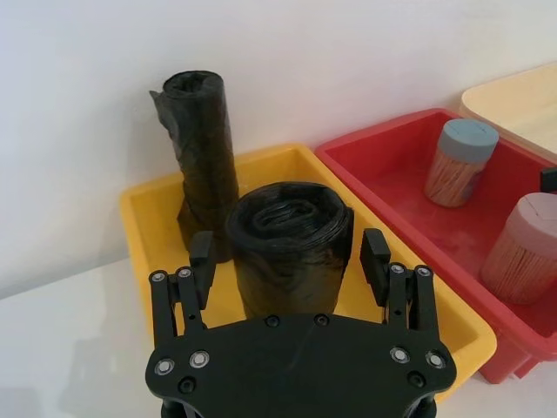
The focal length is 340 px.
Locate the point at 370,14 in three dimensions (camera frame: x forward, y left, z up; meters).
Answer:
(0.302, -0.082, 0.174)

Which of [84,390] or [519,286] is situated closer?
[84,390]

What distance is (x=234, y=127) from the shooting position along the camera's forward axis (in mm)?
308

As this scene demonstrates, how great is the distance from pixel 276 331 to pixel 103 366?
0.649ft

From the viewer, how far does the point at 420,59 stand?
1.180 ft

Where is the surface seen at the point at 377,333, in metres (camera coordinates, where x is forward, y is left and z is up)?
(0.117, -0.034, -0.042)

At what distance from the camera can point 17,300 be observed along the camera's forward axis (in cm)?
28.7

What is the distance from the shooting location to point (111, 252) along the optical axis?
1.091 feet

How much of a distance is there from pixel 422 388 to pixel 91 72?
26.1cm

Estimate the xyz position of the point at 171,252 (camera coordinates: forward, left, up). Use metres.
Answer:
(0.321, 0.099, -0.040)

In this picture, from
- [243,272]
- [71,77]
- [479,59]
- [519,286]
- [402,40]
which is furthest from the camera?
[479,59]

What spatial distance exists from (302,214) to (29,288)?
0.30 metres

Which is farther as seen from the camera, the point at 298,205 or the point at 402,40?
the point at 402,40

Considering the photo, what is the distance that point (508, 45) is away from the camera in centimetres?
40.9

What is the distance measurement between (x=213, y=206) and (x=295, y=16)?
166mm

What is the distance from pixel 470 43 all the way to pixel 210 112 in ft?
1.05

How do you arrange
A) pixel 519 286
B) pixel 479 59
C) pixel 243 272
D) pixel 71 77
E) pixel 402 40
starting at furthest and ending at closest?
1. pixel 479 59
2. pixel 402 40
3. pixel 519 286
4. pixel 71 77
5. pixel 243 272

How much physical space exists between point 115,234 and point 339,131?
0.25 m

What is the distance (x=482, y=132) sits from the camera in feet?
1.08

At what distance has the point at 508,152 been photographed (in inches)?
13.08

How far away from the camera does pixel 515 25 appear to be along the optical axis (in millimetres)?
393

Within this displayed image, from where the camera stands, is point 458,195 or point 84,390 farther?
point 458,195

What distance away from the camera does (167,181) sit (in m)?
0.30
